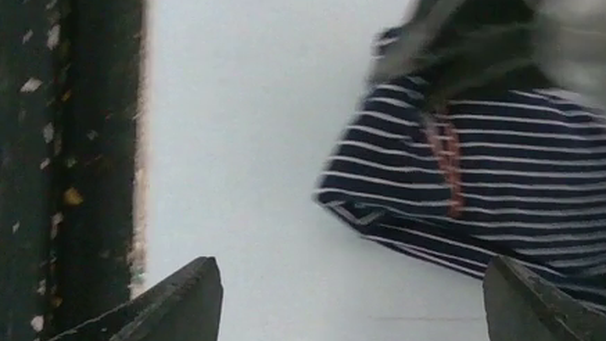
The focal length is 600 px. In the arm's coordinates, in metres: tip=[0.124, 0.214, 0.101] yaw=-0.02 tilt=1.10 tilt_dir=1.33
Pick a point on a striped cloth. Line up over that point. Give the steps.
Striped cloth: at (572, 208)
Where the gripper would land: (257, 281)
Offset right in the image ≈ 0.142 m
Offset up in the image ≈ 0.035 m
Image right, in the arm's axes = (cos(yaw), sin(yaw)) = (cos(-0.02), sin(-0.02)) = (1.000, -0.020)
Image up, in the arm's axes = (-sin(yaw), cos(yaw)) = (0.020, 1.000)
Move = offset right · image right + offset up · image up = 0.142 · (1.000, -0.020) + 0.035 · (0.020, 1.000) = (0.143, 0.032) m
New position = tip + move = (0.124, 0.214) + (0.143, 0.032) = (0.267, 0.246) m
Distance to move = √(0.143² + 0.032²) = 0.147 m
Lined up to begin with (within 0.02 m)? 0.147 ≥ 0.02, so no
